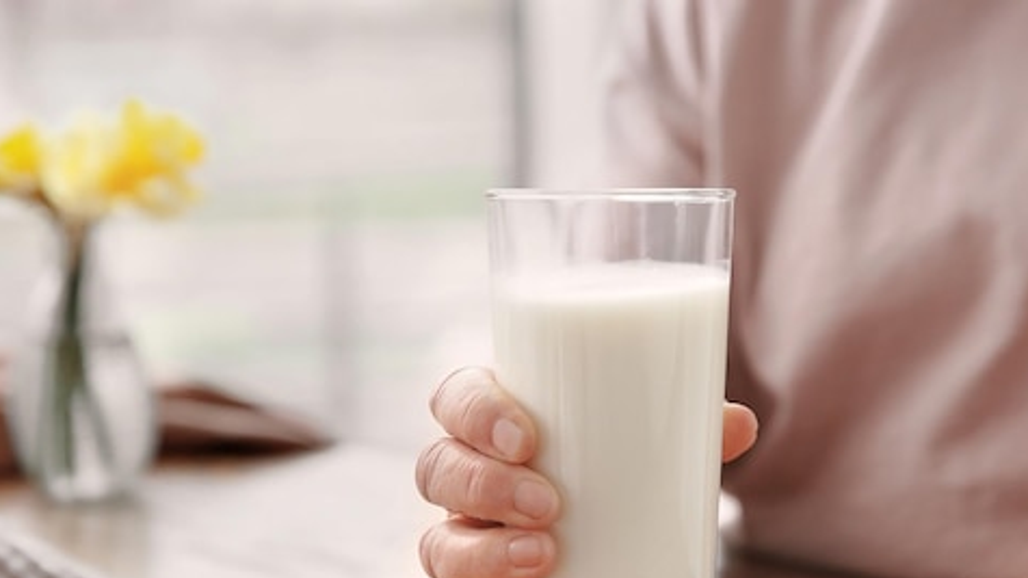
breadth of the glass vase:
6.5 centimeters
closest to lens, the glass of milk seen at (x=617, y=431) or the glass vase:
the glass of milk
